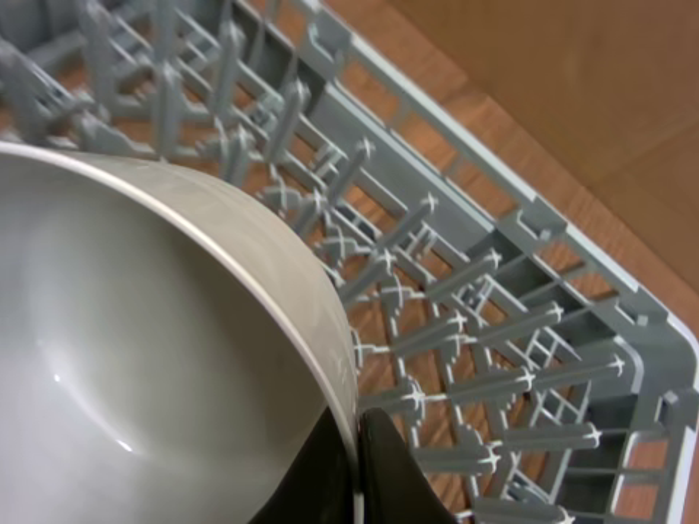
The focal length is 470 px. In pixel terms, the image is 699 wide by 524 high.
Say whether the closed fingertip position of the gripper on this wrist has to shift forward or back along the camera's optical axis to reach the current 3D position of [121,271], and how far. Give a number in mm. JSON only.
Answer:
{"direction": "forward", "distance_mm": 35}

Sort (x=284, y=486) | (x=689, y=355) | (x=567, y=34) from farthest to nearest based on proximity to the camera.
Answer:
1. (x=567, y=34)
2. (x=689, y=355)
3. (x=284, y=486)

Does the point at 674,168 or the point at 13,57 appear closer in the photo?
the point at 13,57

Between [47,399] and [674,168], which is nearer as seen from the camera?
[47,399]

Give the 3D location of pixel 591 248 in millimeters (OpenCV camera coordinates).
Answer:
(161, -9, 311)

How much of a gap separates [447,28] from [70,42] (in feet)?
1.090

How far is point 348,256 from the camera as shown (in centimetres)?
34.2

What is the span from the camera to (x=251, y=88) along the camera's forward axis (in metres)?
0.365

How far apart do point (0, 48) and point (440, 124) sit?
0.236 m

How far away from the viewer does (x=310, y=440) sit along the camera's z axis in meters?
0.078

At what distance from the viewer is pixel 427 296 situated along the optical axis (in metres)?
0.351

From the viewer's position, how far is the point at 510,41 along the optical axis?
1.436 feet

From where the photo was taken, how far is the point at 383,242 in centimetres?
34.3

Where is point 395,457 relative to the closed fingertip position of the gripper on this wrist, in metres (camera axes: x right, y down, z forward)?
(0.006, -0.005, -0.024)

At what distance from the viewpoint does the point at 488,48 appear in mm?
454

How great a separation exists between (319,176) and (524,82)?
245mm

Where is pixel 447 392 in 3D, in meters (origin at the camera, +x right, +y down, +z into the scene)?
(0.068, 0.090, 0.326)

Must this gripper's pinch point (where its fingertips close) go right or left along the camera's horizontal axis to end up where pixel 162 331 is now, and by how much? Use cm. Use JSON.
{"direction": "left", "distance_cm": 5.5}

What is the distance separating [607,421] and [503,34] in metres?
0.346

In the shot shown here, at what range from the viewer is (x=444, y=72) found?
47.5cm

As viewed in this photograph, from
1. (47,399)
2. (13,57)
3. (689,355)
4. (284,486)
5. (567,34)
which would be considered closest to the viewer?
(284,486)

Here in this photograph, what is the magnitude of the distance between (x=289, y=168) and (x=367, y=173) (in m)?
0.060

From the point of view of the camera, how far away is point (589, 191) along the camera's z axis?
1.609ft

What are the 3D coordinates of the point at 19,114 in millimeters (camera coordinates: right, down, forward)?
(-176, -79, 252)

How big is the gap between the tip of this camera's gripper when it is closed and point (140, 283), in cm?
7.6

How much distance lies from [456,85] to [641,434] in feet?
1.140

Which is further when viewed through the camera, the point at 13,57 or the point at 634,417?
the point at 634,417
